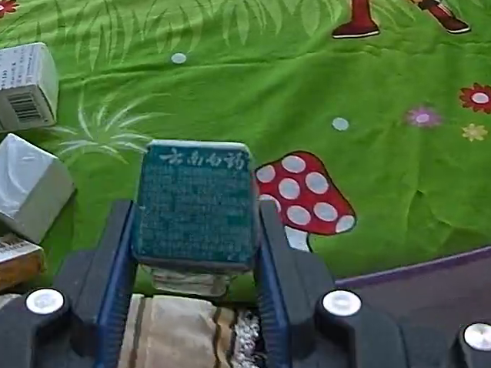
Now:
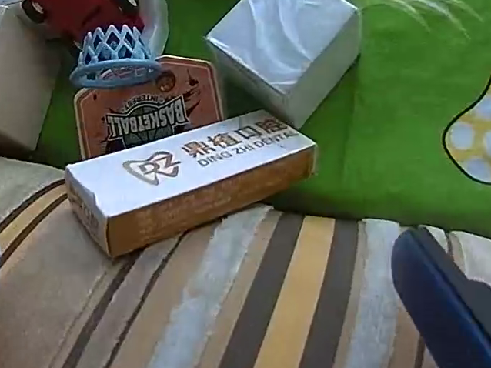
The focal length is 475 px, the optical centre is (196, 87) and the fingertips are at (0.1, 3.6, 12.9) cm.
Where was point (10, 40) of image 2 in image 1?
out of view
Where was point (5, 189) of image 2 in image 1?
out of view
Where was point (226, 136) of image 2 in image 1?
out of view
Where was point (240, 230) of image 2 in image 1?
out of view
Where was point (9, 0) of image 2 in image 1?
out of view
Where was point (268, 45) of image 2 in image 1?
[1, 190]
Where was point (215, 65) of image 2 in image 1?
out of view
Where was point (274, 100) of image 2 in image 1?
[14, 226]
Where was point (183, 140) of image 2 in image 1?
out of view
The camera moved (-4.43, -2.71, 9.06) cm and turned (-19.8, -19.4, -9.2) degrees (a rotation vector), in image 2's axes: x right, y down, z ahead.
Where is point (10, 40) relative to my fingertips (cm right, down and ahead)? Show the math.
Same point in image 1: out of view, so can't triangulate
Depth by eye ≈ 19.2 cm
Right of the camera ≈ -8.0 cm
Down from the camera ≈ -2.0 cm
Offset = (right, down, depth) − fingertips = (-8.0, -2.0, 19.2) − (0.1, 3.6, 12.9) = (-8.1, -5.6, 6.3) cm
Between the fingers? no
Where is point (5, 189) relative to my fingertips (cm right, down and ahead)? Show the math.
Same point in image 1: out of view, so can't triangulate
Depth by eye ≈ 15.6 cm
Right of the camera ≈ -6.8 cm
Down from the camera ≈ 3.6 cm
Offset = (right, down, depth) − fingertips = (-6.8, 3.6, 15.6) − (0.1, 3.6, 12.9) = (-6.9, 0.0, 2.7) cm
Between the fingers? no
